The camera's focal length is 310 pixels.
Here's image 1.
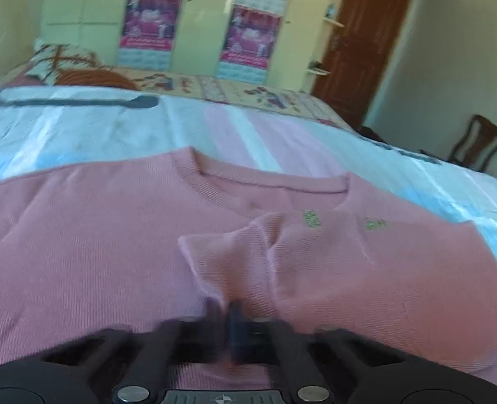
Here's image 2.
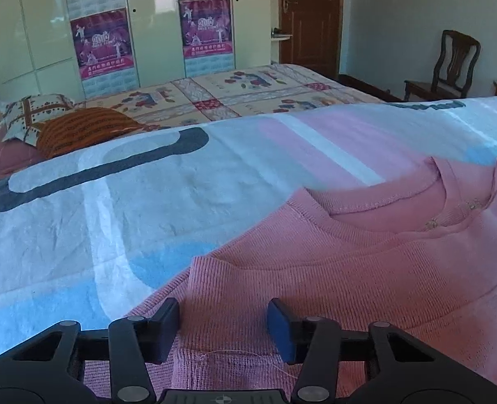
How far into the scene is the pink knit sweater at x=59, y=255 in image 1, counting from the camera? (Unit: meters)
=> 0.14
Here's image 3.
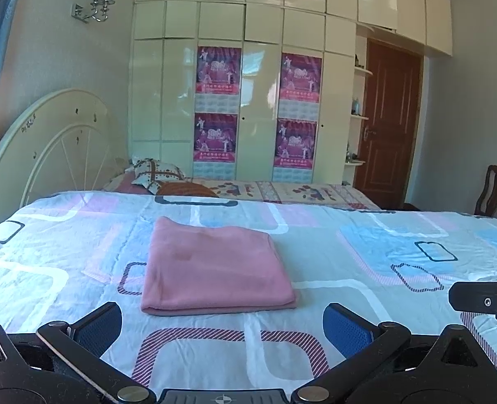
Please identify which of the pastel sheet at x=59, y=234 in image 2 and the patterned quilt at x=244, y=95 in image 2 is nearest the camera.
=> pastel sheet
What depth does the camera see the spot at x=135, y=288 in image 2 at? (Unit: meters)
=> 0.17
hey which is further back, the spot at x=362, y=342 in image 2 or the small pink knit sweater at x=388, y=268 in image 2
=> small pink knit sweater at x=388, y=268 in image 2
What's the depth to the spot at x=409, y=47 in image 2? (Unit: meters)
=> 2.42
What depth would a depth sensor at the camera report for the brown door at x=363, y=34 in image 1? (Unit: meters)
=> 2.73
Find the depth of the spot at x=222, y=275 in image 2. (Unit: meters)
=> 0.16
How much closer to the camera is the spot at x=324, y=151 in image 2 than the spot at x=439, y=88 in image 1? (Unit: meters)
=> 2.19
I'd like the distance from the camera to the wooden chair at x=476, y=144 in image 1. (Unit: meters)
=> 2.09
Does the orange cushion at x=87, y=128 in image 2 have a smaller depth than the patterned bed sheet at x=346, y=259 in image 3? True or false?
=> False.
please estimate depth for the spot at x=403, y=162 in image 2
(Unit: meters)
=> 0.30
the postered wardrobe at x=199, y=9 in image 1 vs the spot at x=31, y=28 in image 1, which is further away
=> postered wardrobe at x=199, y=9 in image 1
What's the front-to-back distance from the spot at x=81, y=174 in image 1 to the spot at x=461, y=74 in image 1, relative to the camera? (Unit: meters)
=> 2.02
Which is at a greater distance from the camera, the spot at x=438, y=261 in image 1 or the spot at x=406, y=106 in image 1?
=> spot at x=406, y=106 in image 1
